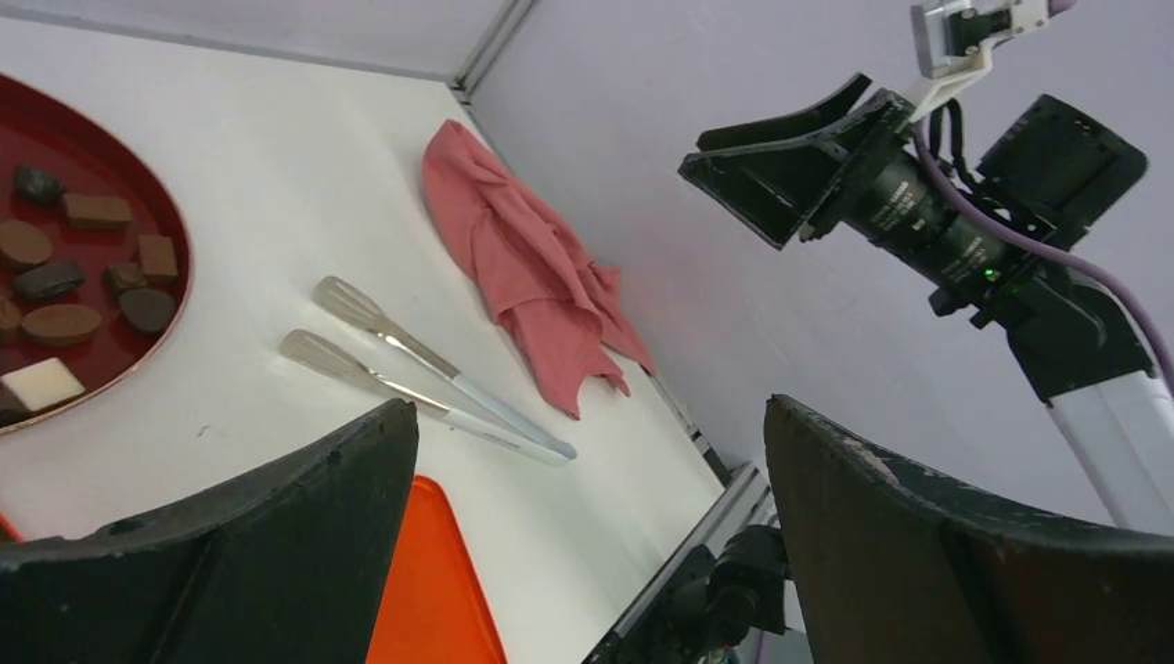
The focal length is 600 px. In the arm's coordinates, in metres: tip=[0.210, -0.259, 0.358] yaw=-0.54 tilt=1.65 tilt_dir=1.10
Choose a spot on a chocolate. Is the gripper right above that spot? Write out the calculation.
Chocolate: at (50, 280)
Where the gripper would land: below the image
Offset right in the image ≈ -0.196 m
Offset up in the image ≈ 0.203 m
Image right, in the arm's axes = (cos(yaw), sin(yaw)) = (cos(-0.54), sin(-0.54)) = (0.858, -0.514)
Image up, in the arm's axes = (-sin(yaw), cos(yaw)) = (0.514, 0.858)
Move = offset right * image right + offset up * image up = -0.196 * (0.858, -0.514) + 0.203 * (0.514, 0.858) = (-0.064, 0.275) m
New position = tip + move = (0.210, -0.259) + (-0.064, 0.275) = (0.146, 0.016) m
Distance to move = sqrt((-0.064)^2 + 0.275^2) = 0.282 m
Lined up (within 0.02 m)? 0.282 >= 0.02, so no
